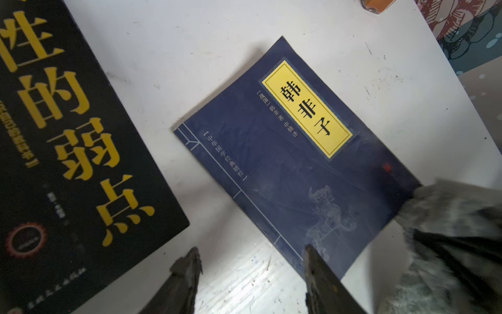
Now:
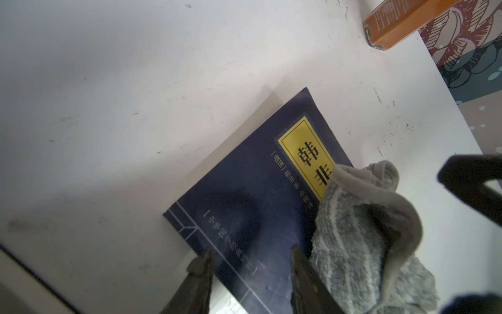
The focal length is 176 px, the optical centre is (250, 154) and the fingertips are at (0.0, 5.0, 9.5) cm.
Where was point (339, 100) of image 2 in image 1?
[331, 45]
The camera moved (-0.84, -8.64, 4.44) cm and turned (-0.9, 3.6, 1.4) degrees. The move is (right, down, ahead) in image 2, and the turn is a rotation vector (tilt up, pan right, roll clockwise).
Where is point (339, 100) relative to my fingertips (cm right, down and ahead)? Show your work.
In image 1: (331, 45)
Lens distortion: small, but non-square pixels can throw off triangulation
Depth ~ 19.5 cm
Right of the camera ~ 9.9 cm
Down from the camera ~ -5.6 cm
Offset = (right, down, depth) - fingertips = (9.9, -5.6, 19.5) - (0.0, 5.0, 9.5) = (9.9, -10.6, 10.0) cm
Is that point where the fingertips would close? no
